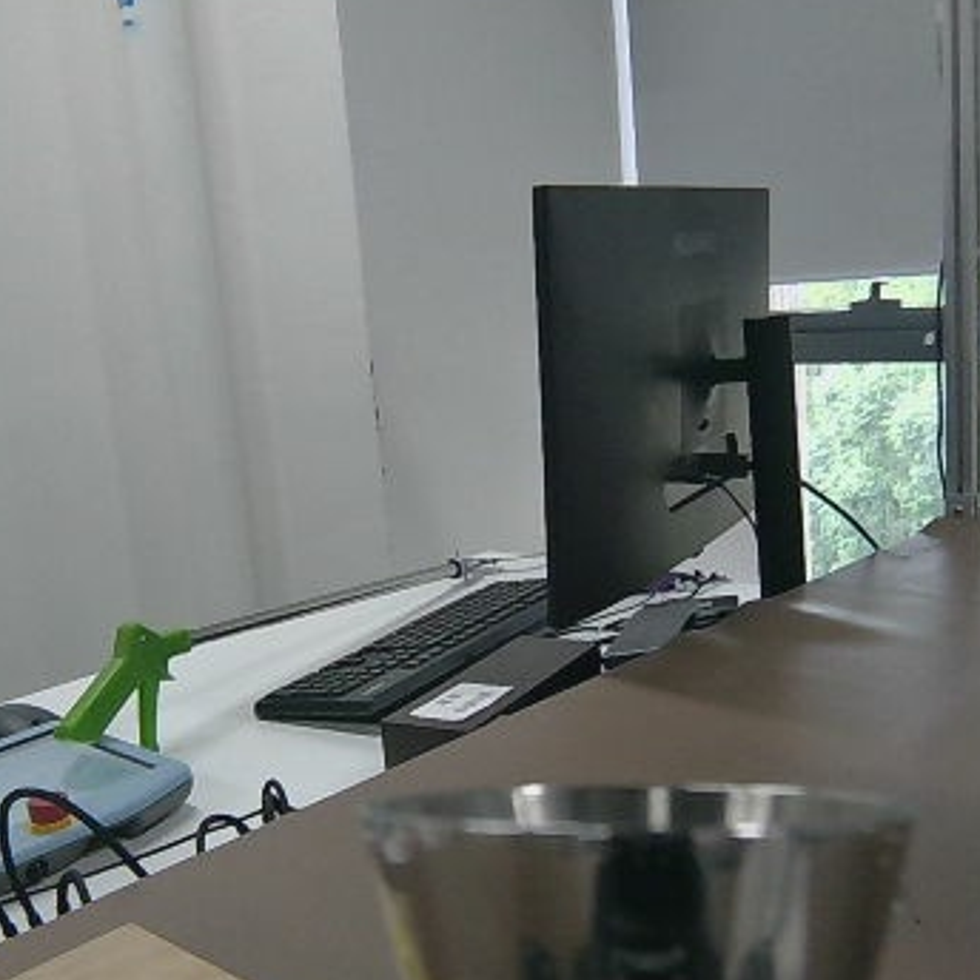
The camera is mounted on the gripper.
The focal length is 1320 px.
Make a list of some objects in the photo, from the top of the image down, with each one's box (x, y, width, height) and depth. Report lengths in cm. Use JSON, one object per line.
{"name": "black computer monitor", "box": [533, 185, 236, 442], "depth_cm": 104.7}
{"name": "black keyboard", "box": [254, 578, 293, 146], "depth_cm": 125.3}
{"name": "green clamp", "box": [54, 624, 140, 128], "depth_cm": 113.5}
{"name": "black box", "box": [382, 635, 216, 131], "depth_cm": 109.9}

